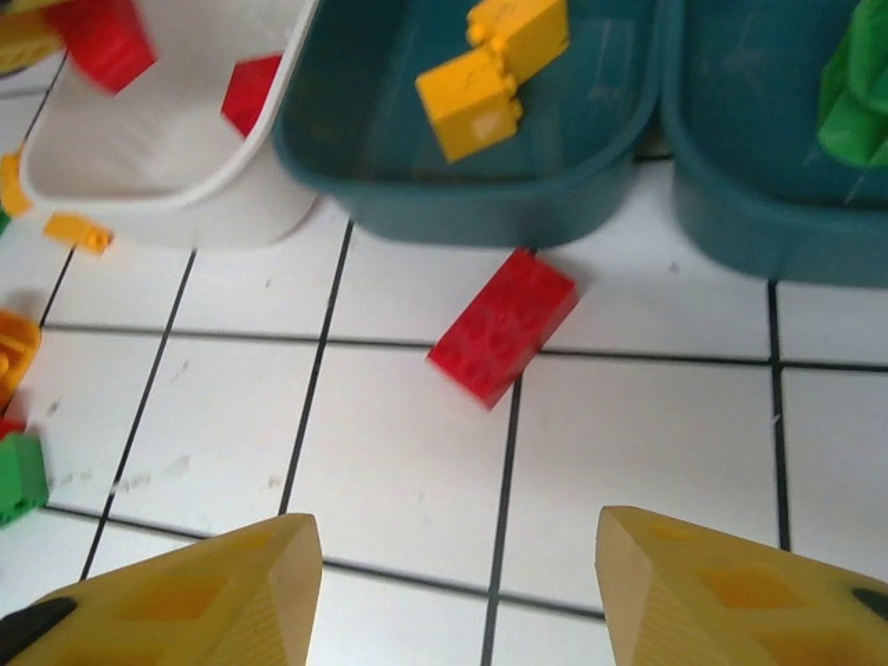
What's the end-to-end length of the loose red brick at (502, 326) (mm)? Format: JSON -> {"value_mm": 63}
narrower than 20 millimeters, the loose red brick at (502, 326)? Format: JSON -> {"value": false}
Please compute the straight-line distance between the tabletop at (666, 403) and the loose red brick at (502, 326). Report lengths in mm. Format: JSON -> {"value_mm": 72}
